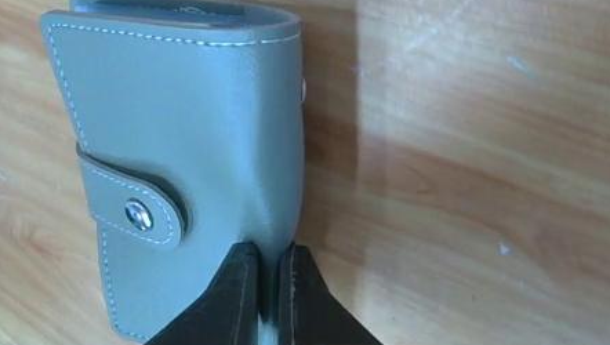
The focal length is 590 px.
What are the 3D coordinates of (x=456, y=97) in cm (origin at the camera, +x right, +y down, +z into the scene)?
(3.0, -1.5, 12.2)

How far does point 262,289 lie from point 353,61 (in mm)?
54

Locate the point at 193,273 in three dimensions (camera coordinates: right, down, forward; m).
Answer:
(-0.029, 0.027, 0.155)

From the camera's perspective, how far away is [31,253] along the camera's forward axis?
241 mm

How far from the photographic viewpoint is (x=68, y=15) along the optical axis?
13.8cm

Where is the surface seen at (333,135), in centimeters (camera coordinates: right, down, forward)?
(0.6, -0.9, 14.0)

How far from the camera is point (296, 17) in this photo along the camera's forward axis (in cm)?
12.6

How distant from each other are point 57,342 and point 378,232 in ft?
0.613

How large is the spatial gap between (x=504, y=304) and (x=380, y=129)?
4.8 centimetres

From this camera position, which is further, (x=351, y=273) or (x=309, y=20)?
(x=351, y=273)

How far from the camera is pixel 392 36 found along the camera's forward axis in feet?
0.405

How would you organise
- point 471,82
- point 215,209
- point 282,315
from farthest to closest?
point 215,209
point 471,82
point 282,315

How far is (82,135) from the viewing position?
15.5 cm

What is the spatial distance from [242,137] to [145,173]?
3.6cm

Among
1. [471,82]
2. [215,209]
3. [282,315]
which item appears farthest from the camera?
[215,209]

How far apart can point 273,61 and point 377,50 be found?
23 millimetres

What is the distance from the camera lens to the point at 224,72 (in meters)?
0.121

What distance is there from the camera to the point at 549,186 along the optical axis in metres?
0.119

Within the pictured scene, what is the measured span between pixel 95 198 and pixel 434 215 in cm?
9.1

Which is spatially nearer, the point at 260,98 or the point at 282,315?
the point at 282,315

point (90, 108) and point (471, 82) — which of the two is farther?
point (90, 108)

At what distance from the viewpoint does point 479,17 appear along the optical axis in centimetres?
11.3

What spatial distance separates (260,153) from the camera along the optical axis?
0.421 ft
